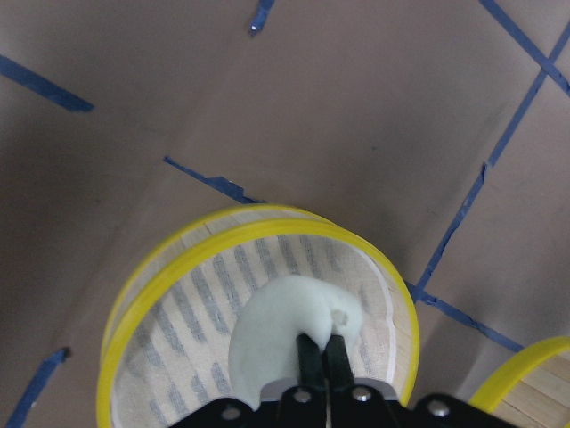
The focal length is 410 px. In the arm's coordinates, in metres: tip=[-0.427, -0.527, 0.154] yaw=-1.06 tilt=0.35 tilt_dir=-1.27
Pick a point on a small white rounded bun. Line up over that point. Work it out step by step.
Small white rounded bun: at (296, 305)
Going straight down, the gripper lands at: (259, 289)
Gap right in the picture ≈ -0.002 m
Gap up in the picture ≈ 0.017 m (as if seen from straight overhead; perspective puts the point's pixel below the landing spot)
Picture right, in the arm's axes = (cos(yaw), sin(yaw)) = (cos(-1.06), sin(-1.06)) = (0.489, -0.872)
Picture up, in the arm's axes = (-sin(yaw), cos(yaw)) = (0.872, 0.489)
Move = gap right * picture right + gap up * picture up = -0.002 * (0.489, -0.872) + 0.017 * (0.872, 0.489) = (0.014, 0.010) m
Target = tip + move = (-0.427, -0.527) + (0.014, 0.010) = (-0.413, -0.517) m
Length of the move = sqrt(0.014^2 + 0.010^2) = 0.017 m
Lined up already (within 0.02 m)? 0.017 < 0.02, so yes
